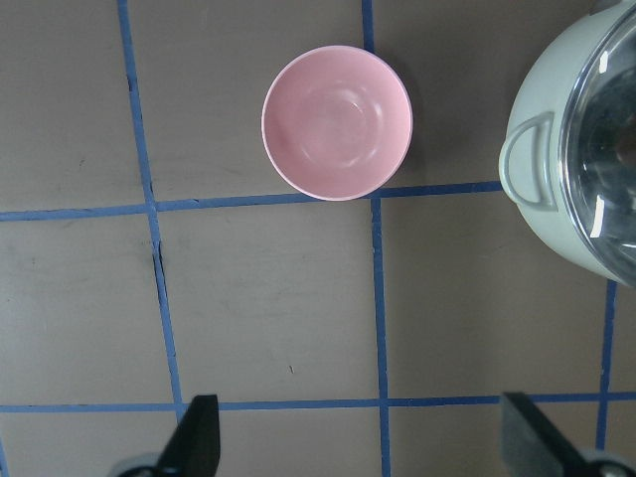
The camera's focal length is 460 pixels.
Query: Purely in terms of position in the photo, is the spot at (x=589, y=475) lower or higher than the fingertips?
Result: lower
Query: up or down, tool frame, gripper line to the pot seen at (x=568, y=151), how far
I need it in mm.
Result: up 103
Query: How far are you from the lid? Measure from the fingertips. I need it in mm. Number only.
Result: 366
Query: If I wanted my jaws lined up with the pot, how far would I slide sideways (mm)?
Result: right 165
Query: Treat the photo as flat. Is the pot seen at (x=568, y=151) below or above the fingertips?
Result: above
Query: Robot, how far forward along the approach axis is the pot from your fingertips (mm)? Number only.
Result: 179
